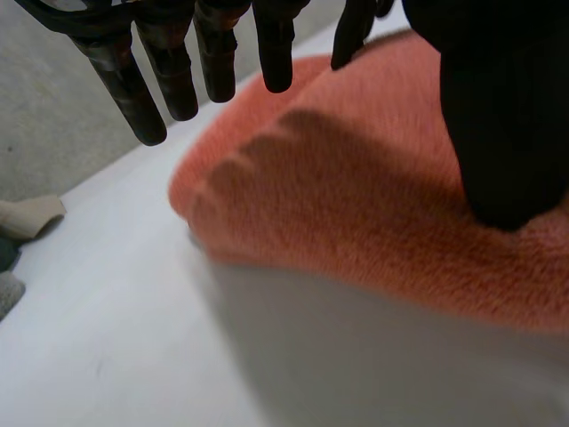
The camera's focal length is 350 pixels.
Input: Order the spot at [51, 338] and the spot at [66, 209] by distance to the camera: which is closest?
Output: spot at [51, 338]
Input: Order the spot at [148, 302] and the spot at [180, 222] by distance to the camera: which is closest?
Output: spot at [148, 302]
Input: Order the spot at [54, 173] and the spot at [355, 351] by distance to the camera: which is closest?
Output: spot at [355, 351]
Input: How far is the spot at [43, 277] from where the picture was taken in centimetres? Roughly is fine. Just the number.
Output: 31
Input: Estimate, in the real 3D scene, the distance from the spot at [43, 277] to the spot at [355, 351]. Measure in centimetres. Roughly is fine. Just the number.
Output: 29
